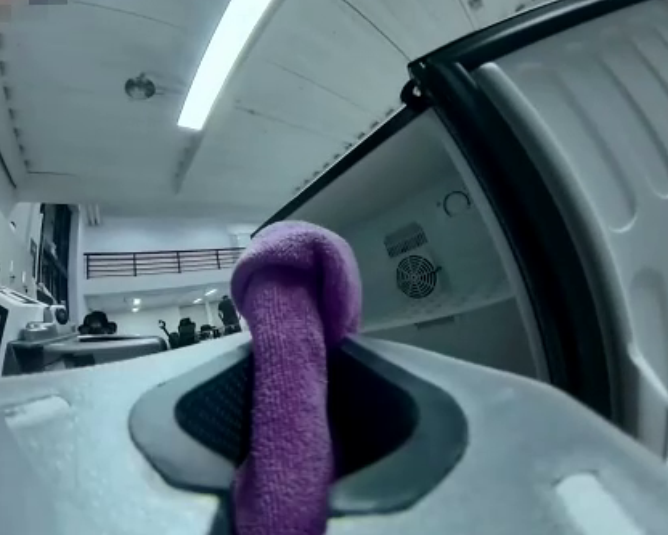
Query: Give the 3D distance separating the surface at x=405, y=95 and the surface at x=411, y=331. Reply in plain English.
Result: The estimated distance from the surface at x=411, y=331 to the surface at x=405, y=95 is 40.2 cm.
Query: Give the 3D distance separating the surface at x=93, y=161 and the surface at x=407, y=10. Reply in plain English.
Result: The estimated distance from the surface at x=407, y=10 to the surface at x=93, y=161 is 321.0 cm.
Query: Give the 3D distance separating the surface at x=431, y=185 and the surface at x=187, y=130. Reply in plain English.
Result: The estimated distance from the surface at x=187, y=130 to the surface at x=431, y=185 is 231.4 cm.
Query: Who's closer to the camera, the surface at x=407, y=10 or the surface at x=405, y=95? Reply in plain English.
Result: Of the two, the surface at x=407, y=10 and the surface at x=405, y=95, the one nearest the camera is the surface at x=405, y=95.
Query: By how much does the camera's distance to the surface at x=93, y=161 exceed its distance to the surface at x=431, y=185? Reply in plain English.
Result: Measured from the camera, the surface at x=93, y=161 sits behind the surface at x=431, y=185 by 119.8 cm.
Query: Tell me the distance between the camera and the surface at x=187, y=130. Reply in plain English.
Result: The surface at x=187, y=130 sits 175.1 cm from the camera.
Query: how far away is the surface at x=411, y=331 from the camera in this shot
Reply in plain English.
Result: The camera sees the surface at x=411, y=331 at a depth of 46.6 cm.
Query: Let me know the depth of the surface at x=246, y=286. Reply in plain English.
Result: The camera sees the surface at x=246, y=286 at a depth of 8.8 cm.
